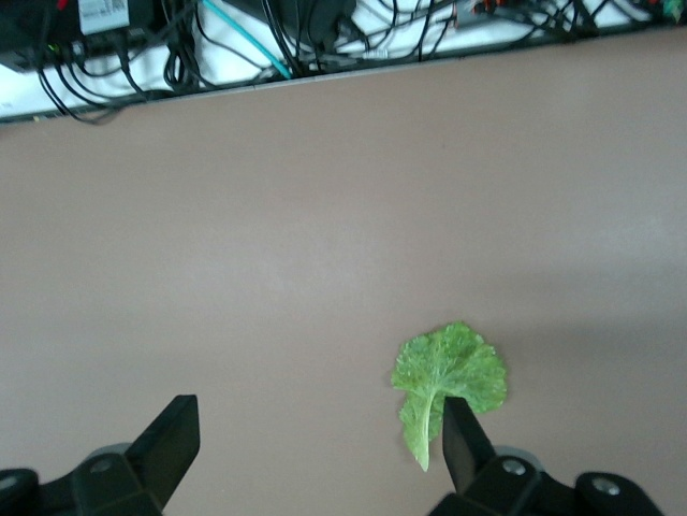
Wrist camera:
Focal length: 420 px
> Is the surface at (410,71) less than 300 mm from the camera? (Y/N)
N.
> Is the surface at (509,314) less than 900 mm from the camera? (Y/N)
Y.
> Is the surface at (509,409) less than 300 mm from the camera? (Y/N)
N.
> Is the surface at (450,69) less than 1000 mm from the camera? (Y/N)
Y.
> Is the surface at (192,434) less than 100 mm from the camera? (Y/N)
N.
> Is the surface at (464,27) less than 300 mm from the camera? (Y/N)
N.
